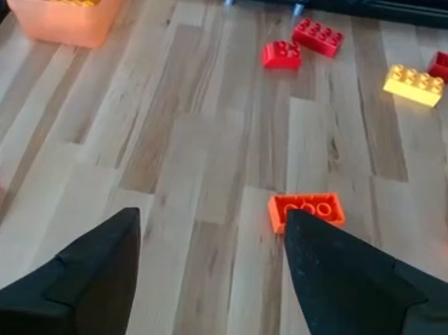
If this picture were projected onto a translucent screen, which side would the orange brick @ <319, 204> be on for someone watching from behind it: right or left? Left.
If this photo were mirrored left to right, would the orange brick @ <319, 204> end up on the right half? No.
